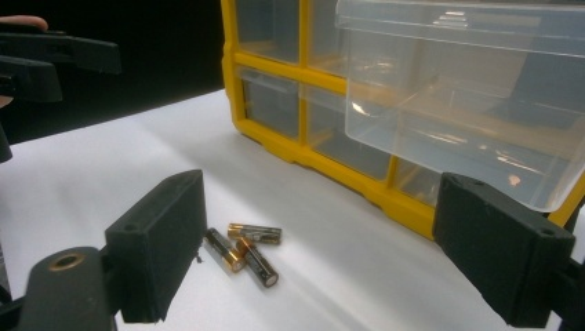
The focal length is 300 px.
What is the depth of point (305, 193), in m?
0.33
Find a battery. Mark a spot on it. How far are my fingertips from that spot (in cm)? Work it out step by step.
Where the fingertips would meet: pixel (315, 182), depth ~ 11.2 cm
Battery: pixel (266, 275), depth ~ 22.9 cm
Forward = object depth - fingertip depth = 22.9 - 11.2 = 11.7 cm
Right of the fingertips ~ -2.8 cm
Down from the fingertips ~ 7.7 cm
Distance = sqrt(forward**2 + right**2 + down**2) = sqrt(11.7**2 + (-2.8)**2 + 7.7**2) = 14.3 cm
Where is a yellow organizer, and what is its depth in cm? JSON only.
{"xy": [284, 48], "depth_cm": 33.3}
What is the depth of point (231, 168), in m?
0.38
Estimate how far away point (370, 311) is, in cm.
21.6
